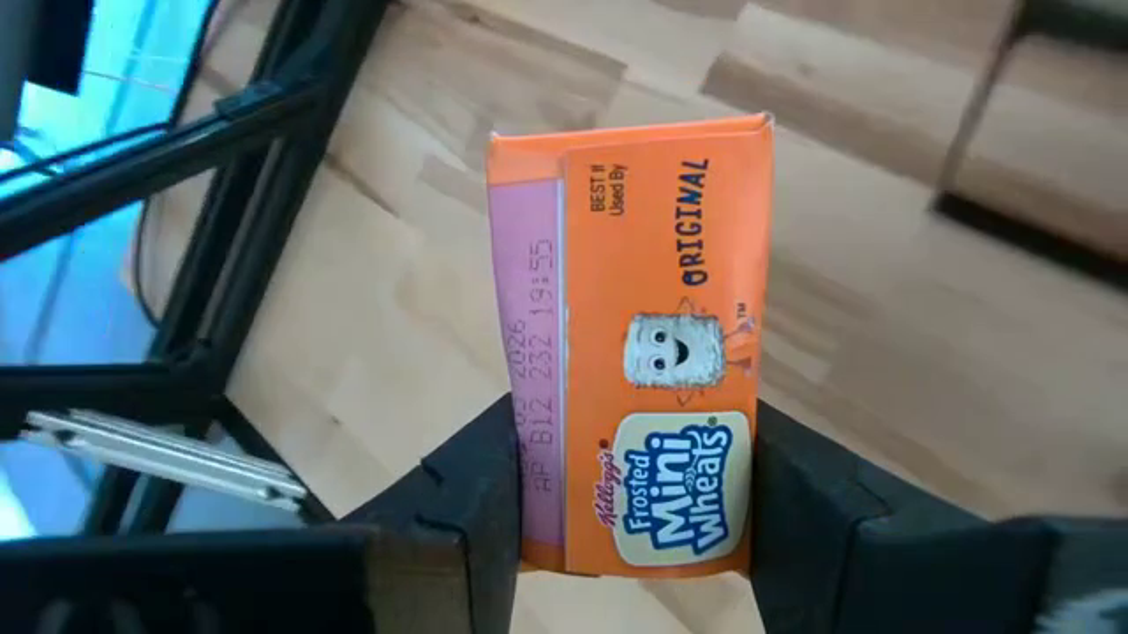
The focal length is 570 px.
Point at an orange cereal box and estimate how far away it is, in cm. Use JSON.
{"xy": [637, 335], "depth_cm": 8.3}
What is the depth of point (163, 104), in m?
0.480
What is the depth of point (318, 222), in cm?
38.1
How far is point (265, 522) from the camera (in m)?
0.391
